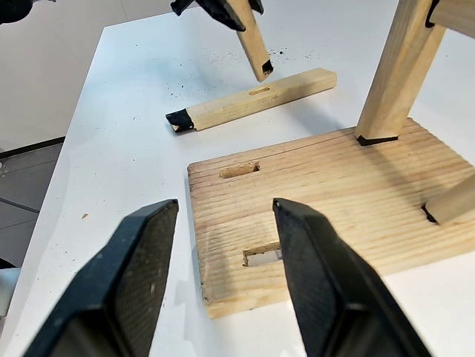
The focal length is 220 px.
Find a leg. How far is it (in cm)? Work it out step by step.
Location: (411, 46)
Endpoints: (379, 66), (422, 81)
Span in pixels = √((422 − 379)² + (81 − 66)²) = 46 px
Real span ≈ 3.5 cm
Depth = focal length × real span / span in pixels = 220 × 3.5 / 46 = 16.7 cm
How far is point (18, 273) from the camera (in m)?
0.201
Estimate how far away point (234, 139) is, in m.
0.276
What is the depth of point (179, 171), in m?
0.253
